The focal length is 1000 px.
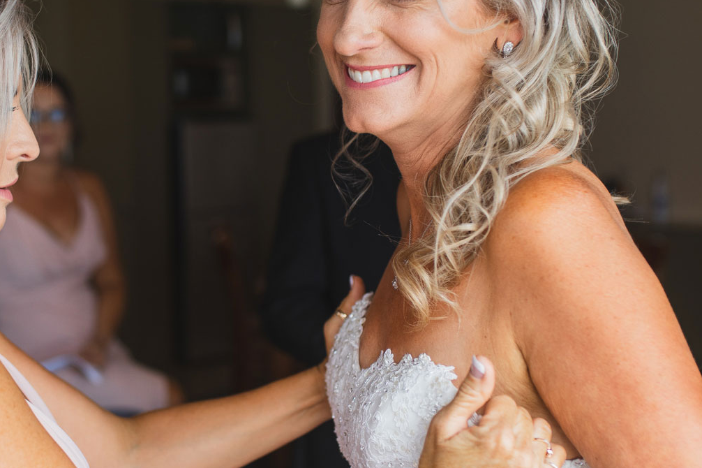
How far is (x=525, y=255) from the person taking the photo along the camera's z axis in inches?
47.2

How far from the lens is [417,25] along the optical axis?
136 centimetres

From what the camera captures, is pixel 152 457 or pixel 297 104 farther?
pixel 297 104

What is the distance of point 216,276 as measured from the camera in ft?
22.7

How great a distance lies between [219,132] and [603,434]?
236 inches

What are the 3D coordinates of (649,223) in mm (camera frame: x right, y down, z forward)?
(2073, -68, 7318)

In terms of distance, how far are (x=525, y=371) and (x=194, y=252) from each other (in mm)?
5705

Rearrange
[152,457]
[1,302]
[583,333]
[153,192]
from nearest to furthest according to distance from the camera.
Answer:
[583,333], [152,457], [1,302], [153,192]

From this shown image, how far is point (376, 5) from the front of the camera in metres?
1.38

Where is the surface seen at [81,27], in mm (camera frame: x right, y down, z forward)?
(-1711, -1317, 6231)

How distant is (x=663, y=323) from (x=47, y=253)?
3076mm

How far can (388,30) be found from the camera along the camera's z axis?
137 centimetres

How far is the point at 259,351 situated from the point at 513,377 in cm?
400

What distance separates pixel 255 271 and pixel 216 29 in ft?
5.78

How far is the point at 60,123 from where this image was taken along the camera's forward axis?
3.79 m

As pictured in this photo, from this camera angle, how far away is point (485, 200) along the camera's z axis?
132cm

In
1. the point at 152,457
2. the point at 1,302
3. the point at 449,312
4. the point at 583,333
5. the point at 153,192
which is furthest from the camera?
the point at 153,192

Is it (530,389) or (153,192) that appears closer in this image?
(530,389)

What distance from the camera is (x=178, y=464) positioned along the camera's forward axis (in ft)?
5.55

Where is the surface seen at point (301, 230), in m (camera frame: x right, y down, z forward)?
(-0.13, -0.01, 2.61)

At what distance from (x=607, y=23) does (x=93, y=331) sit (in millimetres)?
2894

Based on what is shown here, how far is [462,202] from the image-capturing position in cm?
133
